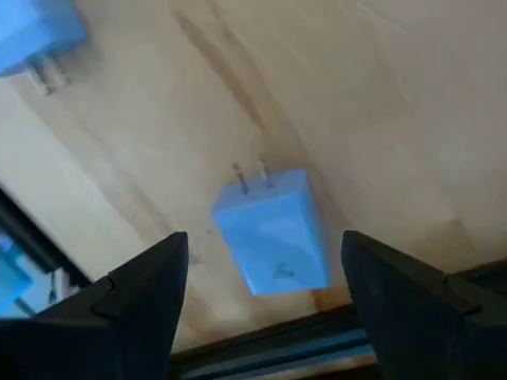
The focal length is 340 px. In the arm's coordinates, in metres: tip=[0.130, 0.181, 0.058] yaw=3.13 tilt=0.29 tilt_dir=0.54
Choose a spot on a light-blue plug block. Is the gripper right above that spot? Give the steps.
Light-blue plug block: at (265, 217)
Where the gripper would land: (294, 157)
Error right in the picture ~ -0.009 m
Error up in the picture ~ -0.017 m
Picture right, in the arm's axes = (cos(yaw), sin(yaw)) = (cos(3.13), sin(3.13)) = (-1.000, 0.012)
Picture up, in the arm's axes = (-sin(yaw), cos(yaw)) = (-0.012, -1.000)
Move = error right * picture right + error up * picture up = -0.009 * (-1.000, 0.012) + (-0.017) * (-0.012, -1.000) = (0.009, 0.017) m
Target = tip + move = (0.130, 0.181) + (0.009, 0.017) = (0.139, 0.198) m
Distance to move = sqrt(0.009**2 + 0.017**2) = 0.019 m
Lined up (within 0.02 m)? 0.019 < 0.02, so yes
